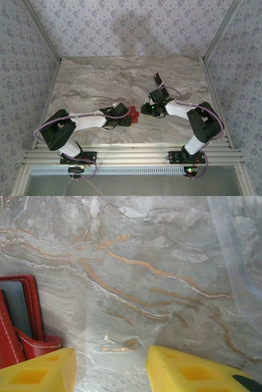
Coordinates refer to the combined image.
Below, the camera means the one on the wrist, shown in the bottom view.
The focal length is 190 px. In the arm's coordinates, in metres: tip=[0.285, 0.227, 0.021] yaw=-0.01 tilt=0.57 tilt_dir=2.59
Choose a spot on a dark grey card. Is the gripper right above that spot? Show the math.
Dark grey card: pixel (14, 305)
Where the gripper would land: (121, 348)
Offset right in the image ~ -0.064 m
Offset up in the image ~ 0.019 m
Image right, in the arm's axes = (cos(yaw), sin(yaw)) = (cos(-0.01), sin(-0.01)) = (1.000, -0.010)
Image up, in the arm's axes = (-sin(yaw), cos(yaw)) = (0.010, 1.000)
Move = offset right * image right + offset up * image up = -0.064 * (1.000, -0.010) + 0.019 * (0.010, 1.000) = (-0.064, 0.020) m
Goal = tip + move = (0.285, 0.227) + (-0.064, 0.020) = (0.221, 0.247) m
Distance to move = sqrt((-0.064)**2 + 0.020**2) = 0.067 m
Lined up (within 0.02 m)? 0.067 >= 0.02, so no
